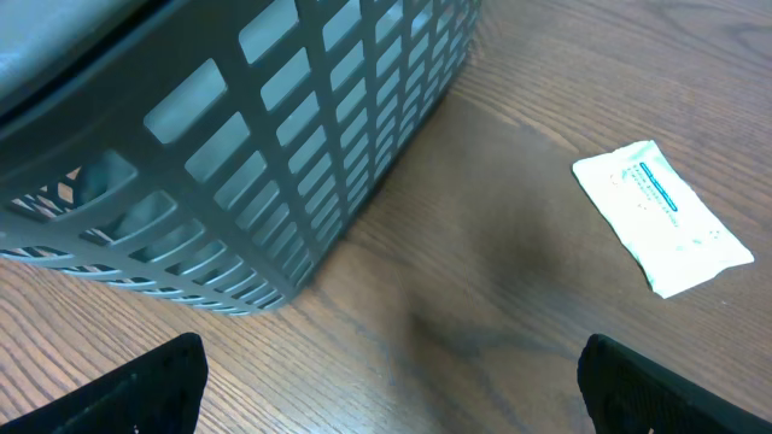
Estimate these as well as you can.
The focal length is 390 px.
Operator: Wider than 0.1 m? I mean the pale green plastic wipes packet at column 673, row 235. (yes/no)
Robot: no
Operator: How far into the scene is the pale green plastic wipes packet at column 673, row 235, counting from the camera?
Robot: 318 mm
